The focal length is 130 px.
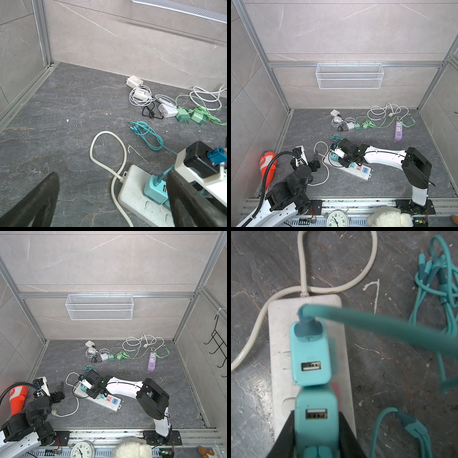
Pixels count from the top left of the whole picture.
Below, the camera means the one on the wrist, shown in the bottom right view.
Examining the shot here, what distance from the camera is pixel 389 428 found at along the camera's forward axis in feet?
0.53

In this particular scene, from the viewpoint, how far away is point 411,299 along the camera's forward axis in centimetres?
18.5

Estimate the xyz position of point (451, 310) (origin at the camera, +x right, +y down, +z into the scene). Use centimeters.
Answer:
(12.4, -3.8, 18.2)

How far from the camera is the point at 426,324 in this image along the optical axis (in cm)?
18.5

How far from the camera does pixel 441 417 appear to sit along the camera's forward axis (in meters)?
0.17

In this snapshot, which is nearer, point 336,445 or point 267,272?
point 336,445

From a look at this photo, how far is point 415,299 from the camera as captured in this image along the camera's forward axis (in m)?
0.19

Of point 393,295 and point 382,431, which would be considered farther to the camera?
point 393,295

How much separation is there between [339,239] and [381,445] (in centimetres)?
24.9

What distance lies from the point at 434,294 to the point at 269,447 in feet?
0.88

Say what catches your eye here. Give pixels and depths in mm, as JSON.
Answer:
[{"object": "teal plug", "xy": [315, 419], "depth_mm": 71}, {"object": "white power strip", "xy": [281, 325], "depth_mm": 119}]

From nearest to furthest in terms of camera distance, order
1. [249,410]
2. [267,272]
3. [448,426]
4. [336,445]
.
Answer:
[336,445] < [249,410] < [267,272] < [448,426]

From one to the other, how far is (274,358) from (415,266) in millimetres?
209

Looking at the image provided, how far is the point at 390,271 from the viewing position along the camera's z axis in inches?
7.23

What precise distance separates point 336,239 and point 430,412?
23.6 cm

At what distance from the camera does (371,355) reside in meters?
0.17

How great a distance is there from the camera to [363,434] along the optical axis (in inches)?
6.08

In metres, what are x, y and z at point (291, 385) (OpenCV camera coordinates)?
(-0.052, 0.037, 0.115)
